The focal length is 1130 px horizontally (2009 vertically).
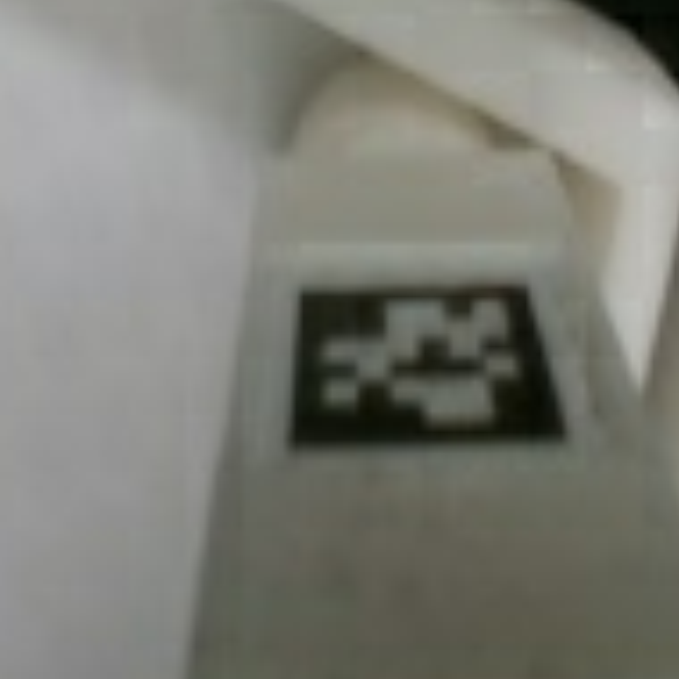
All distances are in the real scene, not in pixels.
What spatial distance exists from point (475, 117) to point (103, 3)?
0.175ft

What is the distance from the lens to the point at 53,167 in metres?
0.15

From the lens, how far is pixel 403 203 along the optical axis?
0.338 feet

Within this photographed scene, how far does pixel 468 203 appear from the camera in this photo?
103mm

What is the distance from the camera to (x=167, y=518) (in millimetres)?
156

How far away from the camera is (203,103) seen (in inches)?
5.76

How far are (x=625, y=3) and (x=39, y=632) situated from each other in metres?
0.09

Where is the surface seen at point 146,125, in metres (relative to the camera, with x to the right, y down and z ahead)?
(-0.025, -0.016, 0.147)

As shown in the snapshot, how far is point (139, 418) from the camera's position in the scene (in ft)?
0.50

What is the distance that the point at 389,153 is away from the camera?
0.11 m

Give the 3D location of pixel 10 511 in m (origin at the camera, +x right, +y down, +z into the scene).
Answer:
(-0.045, 0.013, 0.156)

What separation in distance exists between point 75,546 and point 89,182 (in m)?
0.03

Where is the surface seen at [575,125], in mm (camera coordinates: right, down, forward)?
(24, -12, 114)

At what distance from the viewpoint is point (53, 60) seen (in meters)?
0.14

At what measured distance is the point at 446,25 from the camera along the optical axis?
111 millimetres

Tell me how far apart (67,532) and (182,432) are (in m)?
0.02
